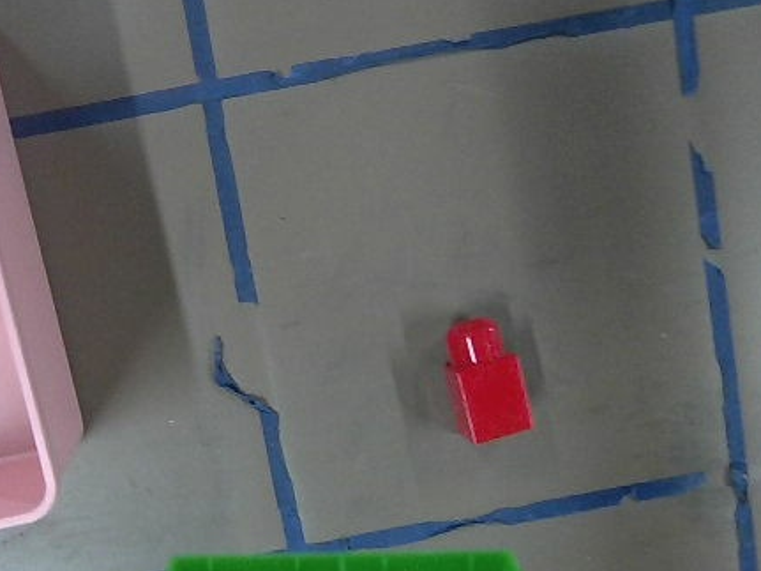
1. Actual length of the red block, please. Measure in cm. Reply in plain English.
Roughly 5.8 centimetres.
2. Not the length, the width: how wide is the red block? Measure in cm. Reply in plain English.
Around 3.5 centimetres, I'd say.
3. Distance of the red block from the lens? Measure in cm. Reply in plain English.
Somewhere near 39.3 centimetres.
